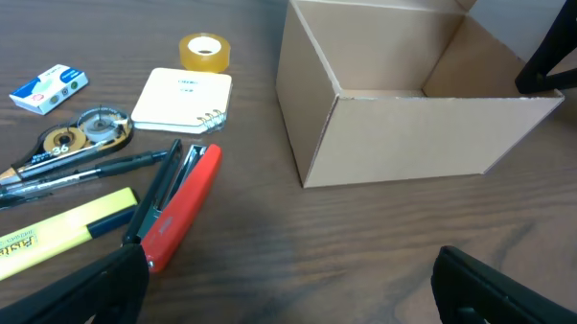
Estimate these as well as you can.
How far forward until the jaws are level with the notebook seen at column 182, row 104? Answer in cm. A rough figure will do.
21 cm
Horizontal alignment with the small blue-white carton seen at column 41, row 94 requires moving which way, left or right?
left
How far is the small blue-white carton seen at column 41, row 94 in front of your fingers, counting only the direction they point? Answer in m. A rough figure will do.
0.19 m
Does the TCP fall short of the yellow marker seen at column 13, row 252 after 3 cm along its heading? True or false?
true
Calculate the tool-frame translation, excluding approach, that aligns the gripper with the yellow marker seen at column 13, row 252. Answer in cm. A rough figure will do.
left by 16 cm, then down by 6 cm
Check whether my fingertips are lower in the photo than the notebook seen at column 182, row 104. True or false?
true
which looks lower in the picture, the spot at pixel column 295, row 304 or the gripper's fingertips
the spot at pixel column 295, row 304
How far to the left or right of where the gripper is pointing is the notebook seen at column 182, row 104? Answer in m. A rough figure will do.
left by 0.10 m
